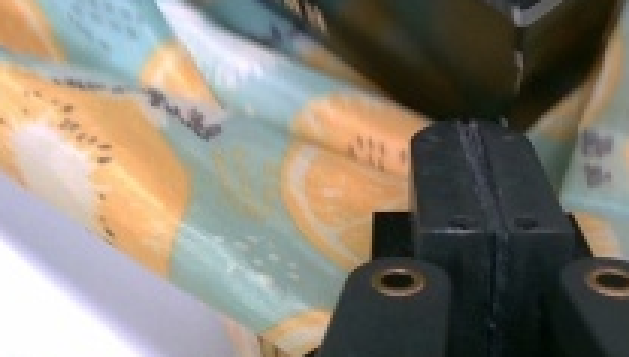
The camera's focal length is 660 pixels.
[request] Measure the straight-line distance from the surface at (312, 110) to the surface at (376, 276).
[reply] 57 mm.
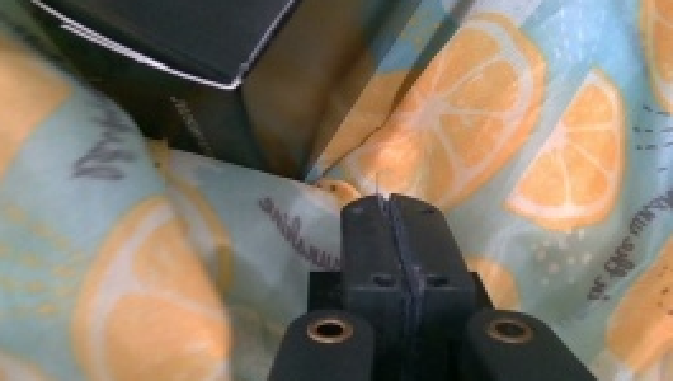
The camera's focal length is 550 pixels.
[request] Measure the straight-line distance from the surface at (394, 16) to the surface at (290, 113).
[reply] 40 mm.
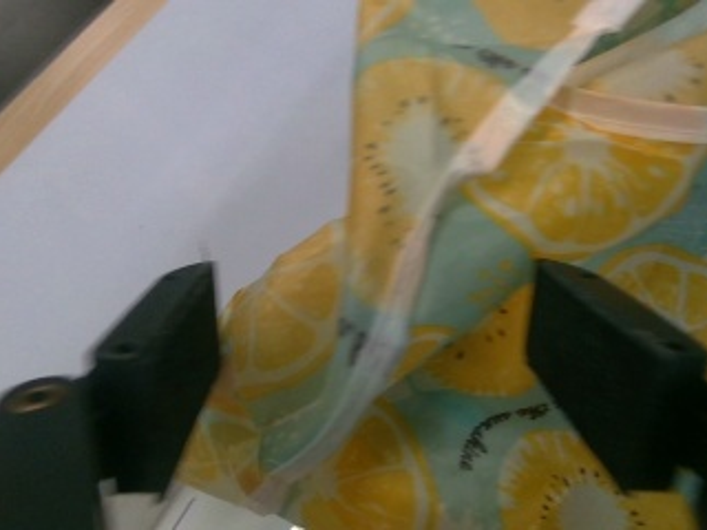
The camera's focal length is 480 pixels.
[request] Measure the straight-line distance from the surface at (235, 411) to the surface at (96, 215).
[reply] 204 mm.
